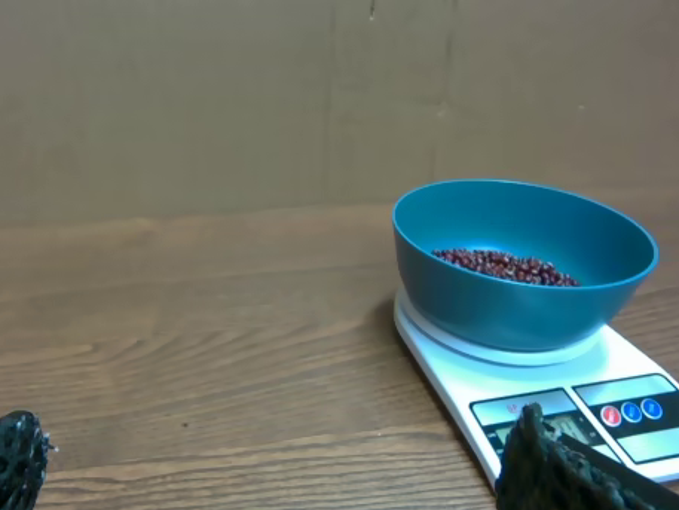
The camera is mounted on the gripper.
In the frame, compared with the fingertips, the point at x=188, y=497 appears lower.
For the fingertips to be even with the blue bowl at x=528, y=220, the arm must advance 30.7 centimetres.
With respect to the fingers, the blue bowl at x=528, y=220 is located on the right.
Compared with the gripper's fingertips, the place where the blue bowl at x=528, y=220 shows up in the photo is higher.
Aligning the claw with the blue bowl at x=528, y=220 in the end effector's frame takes 20.6 centimetres right and 6.8 centimetres down.
